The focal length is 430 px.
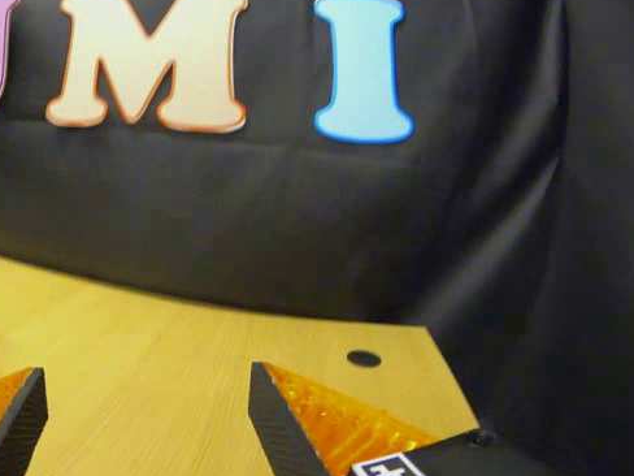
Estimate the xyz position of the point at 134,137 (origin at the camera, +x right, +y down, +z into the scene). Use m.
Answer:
(-0.312, -0.200, 0.658)

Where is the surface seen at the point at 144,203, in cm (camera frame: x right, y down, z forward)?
(-30.2, -6.8, 69.1)

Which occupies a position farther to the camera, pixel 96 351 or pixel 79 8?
pixel 79 8

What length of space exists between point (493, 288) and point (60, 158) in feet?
3.05

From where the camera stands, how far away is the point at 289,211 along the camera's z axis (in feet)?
2.38

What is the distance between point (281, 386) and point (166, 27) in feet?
2.37

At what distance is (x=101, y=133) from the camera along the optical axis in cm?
64.7

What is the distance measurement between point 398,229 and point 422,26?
1.408 ft

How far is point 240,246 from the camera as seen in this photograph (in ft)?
2.41

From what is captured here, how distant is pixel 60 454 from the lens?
30.7 centimetres

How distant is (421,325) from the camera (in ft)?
2.79

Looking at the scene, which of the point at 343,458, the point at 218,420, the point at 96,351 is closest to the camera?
the point at 343,458

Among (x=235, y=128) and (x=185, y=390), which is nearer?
(x=185, y=390)

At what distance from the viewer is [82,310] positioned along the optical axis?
602mm

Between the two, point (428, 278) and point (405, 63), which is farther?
point (428, 278)

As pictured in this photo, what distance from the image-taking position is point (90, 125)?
639mm

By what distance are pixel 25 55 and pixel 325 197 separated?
2.133 feet

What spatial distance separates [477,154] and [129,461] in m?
0.78

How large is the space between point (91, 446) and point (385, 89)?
73.6cm

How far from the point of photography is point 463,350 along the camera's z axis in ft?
2.88

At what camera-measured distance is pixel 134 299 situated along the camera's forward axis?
0.69 meters

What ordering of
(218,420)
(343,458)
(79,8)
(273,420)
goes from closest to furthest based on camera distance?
1. (343,458)
2. (273,420)
3. (218,420)
4. (79,8)

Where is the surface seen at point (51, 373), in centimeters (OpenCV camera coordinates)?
(-30.7, 20.6, 41.9)
